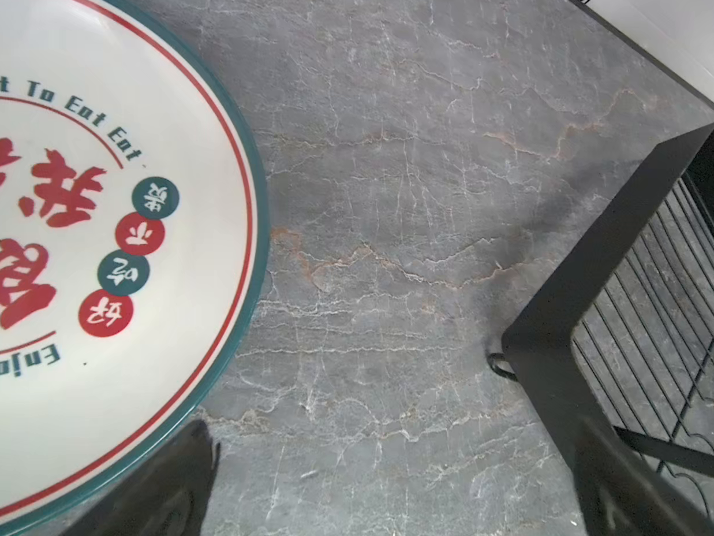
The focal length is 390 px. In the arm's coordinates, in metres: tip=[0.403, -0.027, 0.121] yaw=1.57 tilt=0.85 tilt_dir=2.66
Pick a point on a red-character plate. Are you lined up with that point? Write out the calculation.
Red-character plate: at (58, 220)
Going straight down, the gripper lands at: (286, 377)
Offset right in the image ≈ -0.099 m
Offset up in the image ≈ 0.063 m
Image right, in the arm's axes = (cos(yaw), sin(yaw)) = (cos(1.57), sin(1.57)) = (0.001, 1.000)
Image up, in the arm's axes = (-sin(yaw), cos(yaw)) = (-1.000, 0.001)
Move = offset right · image right + offset up · image up = -0.099 · (0.001, 1.000) + 0.063 · (-1.000, 0.001) = (-0.063, -0.099) m
Target = tip + move = (0.403, -0.027) + (-0.063, -0.099) = (0.340, -0.126) m
Length of the move = √((-0.063)² + (-0.099)²) = 0.117 m
Lined up (within 0.02 m)? 0.117 ≥ 0.02, so no
